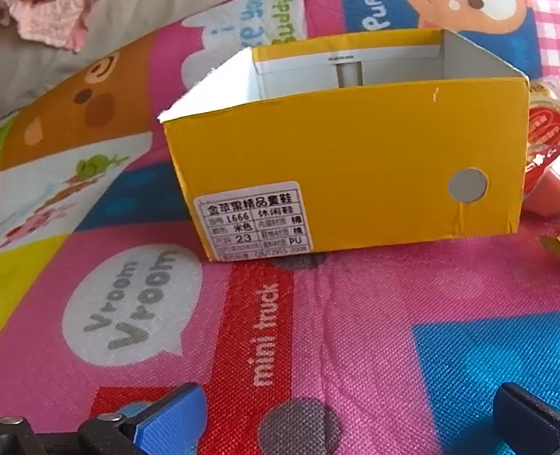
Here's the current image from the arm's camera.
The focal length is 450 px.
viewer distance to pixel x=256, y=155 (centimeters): 19.3
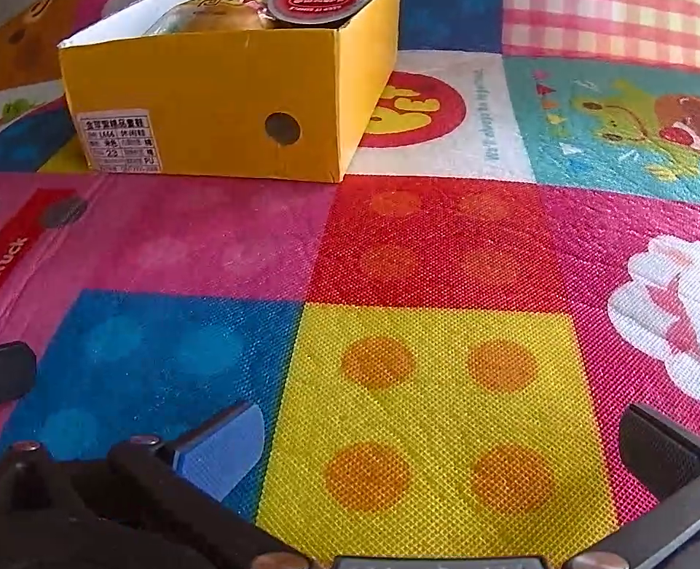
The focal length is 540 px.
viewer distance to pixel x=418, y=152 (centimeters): 29.4
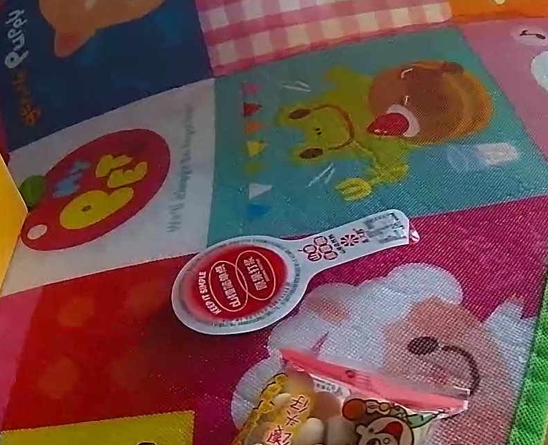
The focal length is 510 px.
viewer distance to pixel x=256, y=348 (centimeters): 21.1
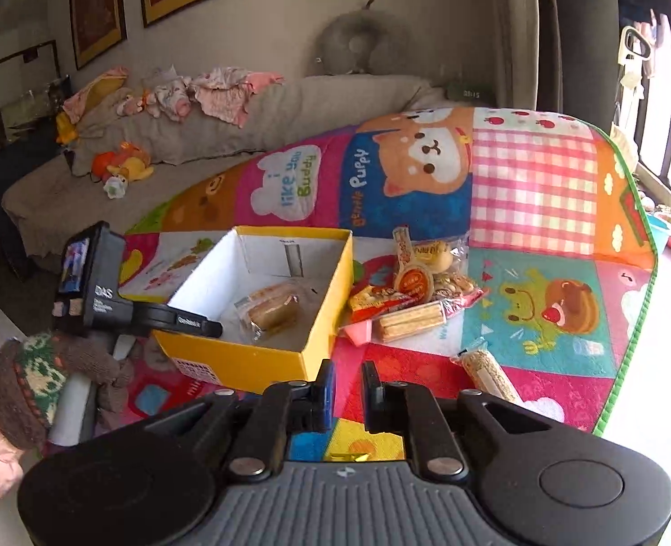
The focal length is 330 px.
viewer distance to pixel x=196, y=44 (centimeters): 128.1
